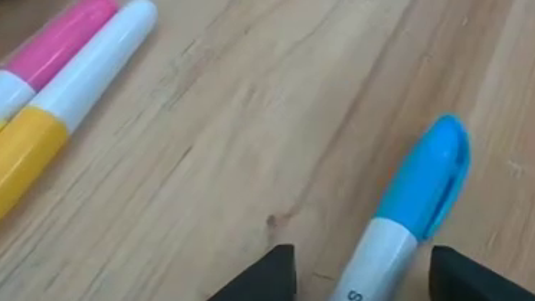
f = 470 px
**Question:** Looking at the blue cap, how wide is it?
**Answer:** 16 mm

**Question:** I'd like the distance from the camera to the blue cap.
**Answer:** 116 mm

